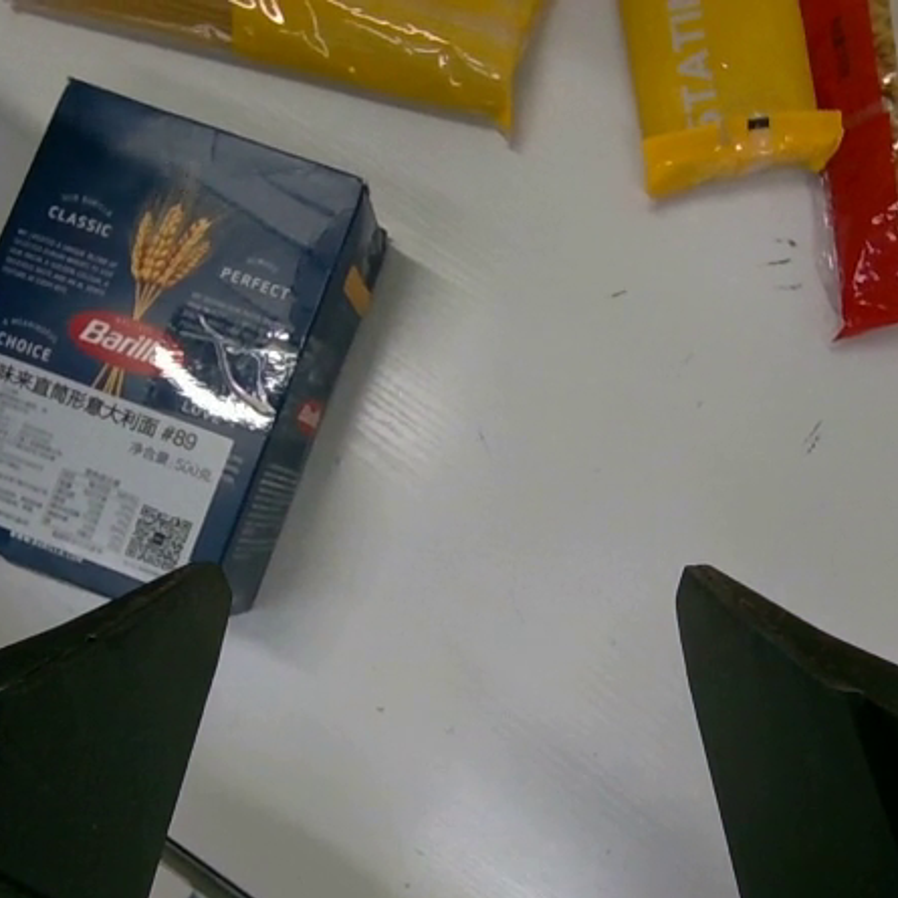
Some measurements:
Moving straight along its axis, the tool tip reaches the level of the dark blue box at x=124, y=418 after 14.2 centimeters.
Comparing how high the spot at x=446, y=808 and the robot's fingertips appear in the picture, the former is lower.
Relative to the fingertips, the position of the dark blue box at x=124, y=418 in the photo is higher.
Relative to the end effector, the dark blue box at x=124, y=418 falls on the left.
